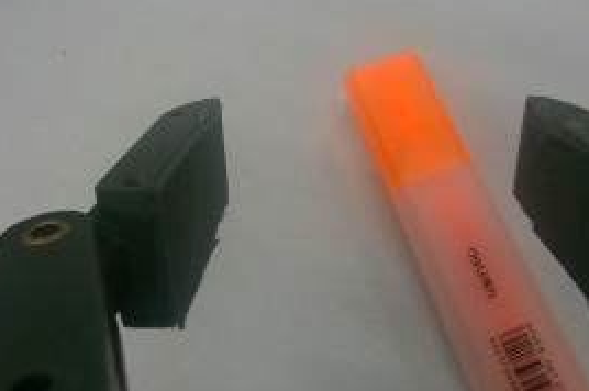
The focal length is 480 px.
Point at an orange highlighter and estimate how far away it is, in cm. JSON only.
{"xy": [517, 359], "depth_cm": 10.7}
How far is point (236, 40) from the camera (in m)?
0.170
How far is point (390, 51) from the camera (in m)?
0.165
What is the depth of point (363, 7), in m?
0.174
